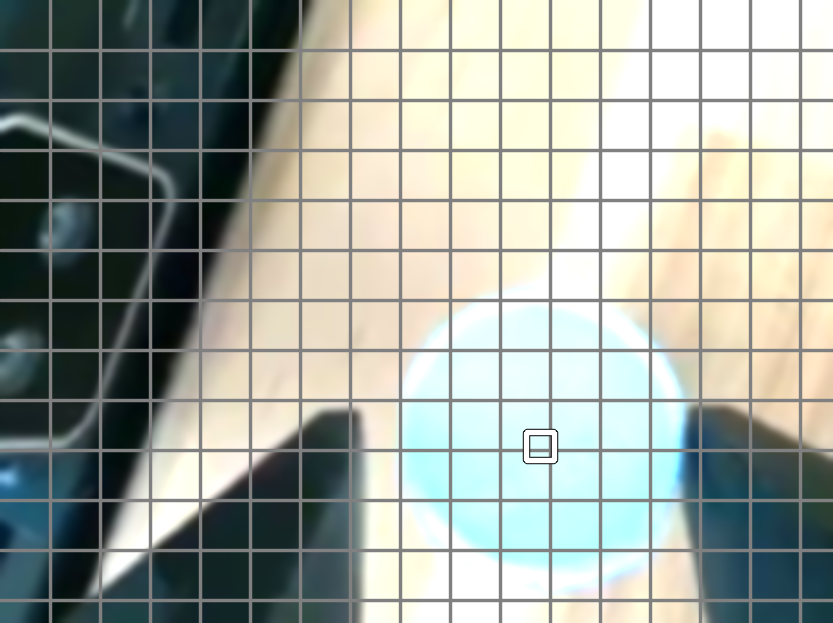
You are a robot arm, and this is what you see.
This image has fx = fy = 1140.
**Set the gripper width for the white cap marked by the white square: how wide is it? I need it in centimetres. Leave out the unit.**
2.6

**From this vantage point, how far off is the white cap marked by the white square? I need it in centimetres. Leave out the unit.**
10.6

